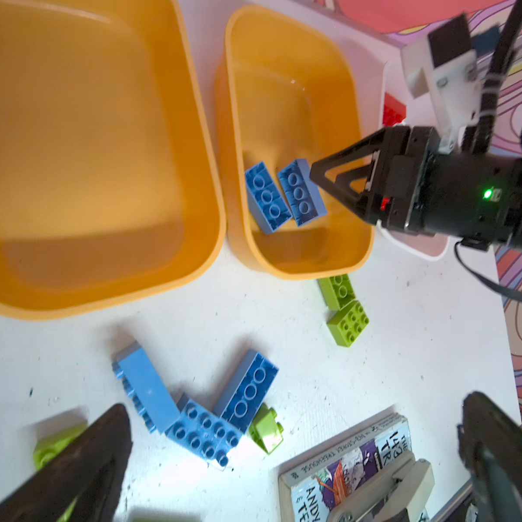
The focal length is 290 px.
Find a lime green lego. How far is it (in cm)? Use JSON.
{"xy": [349, 321], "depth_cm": 35.7}
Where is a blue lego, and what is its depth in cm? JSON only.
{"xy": [268, 207], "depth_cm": 30.4}
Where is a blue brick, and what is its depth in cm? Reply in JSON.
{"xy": [143, 385], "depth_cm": 22.3}
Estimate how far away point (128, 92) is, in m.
0.26
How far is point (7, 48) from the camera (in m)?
0.22
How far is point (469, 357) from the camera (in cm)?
52.7
